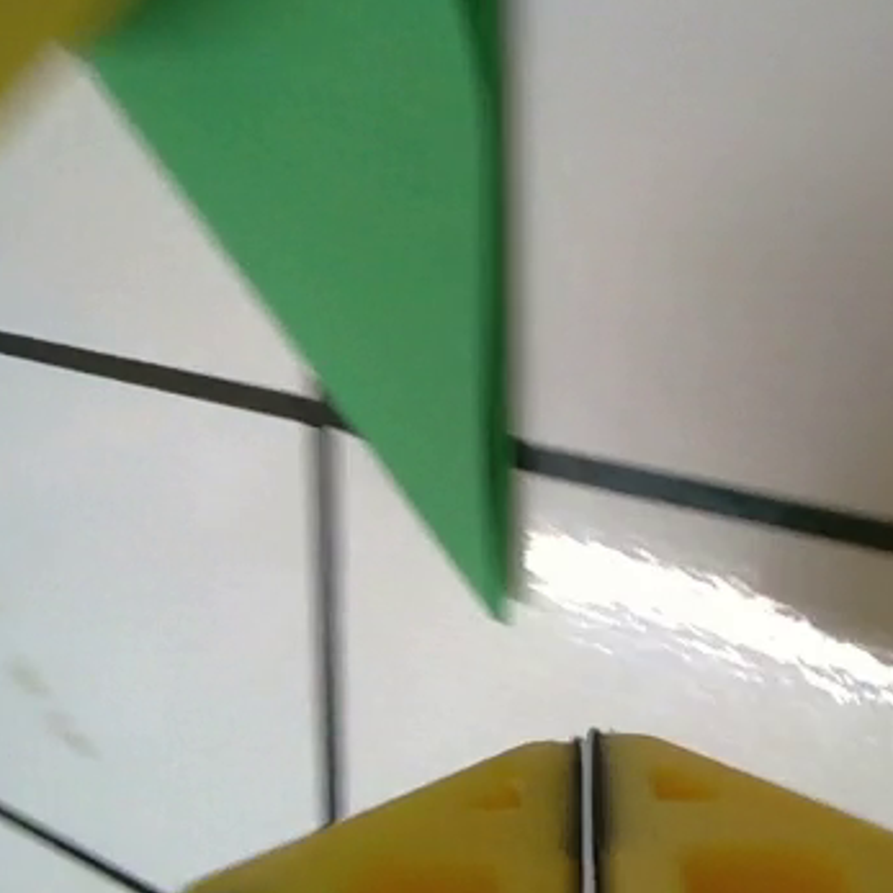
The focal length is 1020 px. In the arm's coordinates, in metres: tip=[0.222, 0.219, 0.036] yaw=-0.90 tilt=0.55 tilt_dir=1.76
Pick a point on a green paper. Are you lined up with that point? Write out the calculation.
Green paper: at (307, 70)
Going straight down, the gripper lands at: (711, 658)
Offset right in the picture ≈ -0.052 m
Offset up in the picture ≈ 0.069 m
Picture right, in the arm's axes = (cos(yaw), sin(yaw)) = (cos(-0.90), sin(-0.90)) = (0.622, -0.783)
Picture up, in the arm's axes = (-sin(yaw), cos(yaw)) = (0.783, 0.622)
Move = offset right × picture right + offset up × picture up = -0.052 × (0.622, -0.783) + 0.069 × (0.783, 0.622) = (0.022, 0.084) m
Goal = tip + move = (0.222, 0.219) + (0.022, 0.084) = (0.244, 0.303) m
Length of the move = √(0.022² + 0.084²) = 0.087 m
Lined up (within 0.02 m)? 0.087 ≥ 0.02, so no
